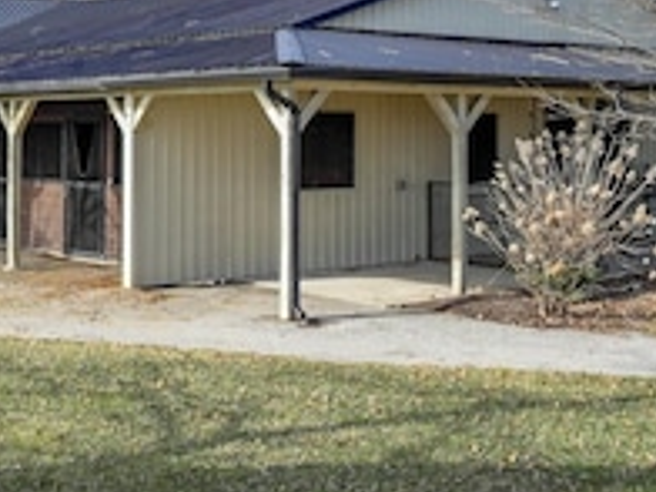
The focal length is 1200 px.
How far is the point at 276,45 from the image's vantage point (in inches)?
478

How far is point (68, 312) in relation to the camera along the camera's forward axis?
36.0 feet

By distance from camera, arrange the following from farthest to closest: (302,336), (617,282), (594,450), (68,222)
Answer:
(68,222) → (617,282) → (302,336) → (594,450)

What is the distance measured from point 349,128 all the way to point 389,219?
52.1 inches

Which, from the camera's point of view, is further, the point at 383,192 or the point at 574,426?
the point at 383,192

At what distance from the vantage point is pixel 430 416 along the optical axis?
6.66 m

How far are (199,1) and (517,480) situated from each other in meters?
14.3

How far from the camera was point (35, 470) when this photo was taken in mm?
5555

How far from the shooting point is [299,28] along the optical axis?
44.2ft

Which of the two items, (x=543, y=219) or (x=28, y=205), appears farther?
(x=28, y=205)

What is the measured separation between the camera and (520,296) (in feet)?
38.3

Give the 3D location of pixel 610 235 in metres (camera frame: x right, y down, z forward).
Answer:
(2.53, -0.10, 10.75)

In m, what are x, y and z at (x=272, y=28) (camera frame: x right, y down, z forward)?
(-0.64, -2.52, 13.68)

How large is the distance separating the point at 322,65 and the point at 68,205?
226 inches

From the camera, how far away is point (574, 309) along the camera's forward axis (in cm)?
1064

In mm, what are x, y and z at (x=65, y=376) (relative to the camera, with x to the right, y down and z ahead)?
(-1639, 797, 7692)

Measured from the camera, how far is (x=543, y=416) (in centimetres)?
671

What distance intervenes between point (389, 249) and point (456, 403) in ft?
26.0

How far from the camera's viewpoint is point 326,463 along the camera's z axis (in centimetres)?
571

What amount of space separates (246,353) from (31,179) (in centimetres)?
829

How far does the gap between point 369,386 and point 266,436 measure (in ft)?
4.66

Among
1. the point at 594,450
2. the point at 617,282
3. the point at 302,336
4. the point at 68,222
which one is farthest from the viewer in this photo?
the point at 68,222

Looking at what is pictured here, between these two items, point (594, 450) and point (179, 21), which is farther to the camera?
point (179, 21)
